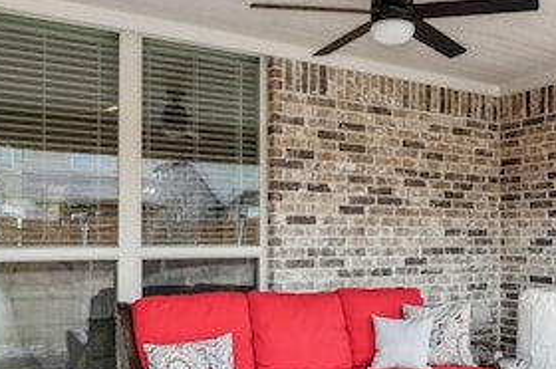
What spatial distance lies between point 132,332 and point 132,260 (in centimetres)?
64

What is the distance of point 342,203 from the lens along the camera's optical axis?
5.08 m

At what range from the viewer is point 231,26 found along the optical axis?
4599 mm

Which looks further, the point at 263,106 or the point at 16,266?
the point at 263,106

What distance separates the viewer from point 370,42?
4.74m

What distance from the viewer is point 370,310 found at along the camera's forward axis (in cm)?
449

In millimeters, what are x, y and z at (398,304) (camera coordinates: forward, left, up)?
(4589, -827, -822)

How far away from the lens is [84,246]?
428cm

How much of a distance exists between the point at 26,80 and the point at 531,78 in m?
3.79

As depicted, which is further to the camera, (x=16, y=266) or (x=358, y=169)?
(x=358, y=169)

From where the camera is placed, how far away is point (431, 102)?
18.3ft

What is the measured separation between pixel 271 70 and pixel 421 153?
4.76 ft

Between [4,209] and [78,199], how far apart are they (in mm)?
403

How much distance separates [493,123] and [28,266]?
12.8 ft

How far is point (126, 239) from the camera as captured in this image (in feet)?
14.4

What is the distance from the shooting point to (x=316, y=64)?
5.04 metres

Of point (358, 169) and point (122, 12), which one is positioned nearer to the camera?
point (122, 12)

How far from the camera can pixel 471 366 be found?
4248mm

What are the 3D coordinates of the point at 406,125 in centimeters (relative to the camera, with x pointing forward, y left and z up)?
(542, -103, 46)

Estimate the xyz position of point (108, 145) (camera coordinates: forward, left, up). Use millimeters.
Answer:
(4412, 1030, 230)

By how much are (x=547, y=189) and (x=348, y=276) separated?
6.02 ft
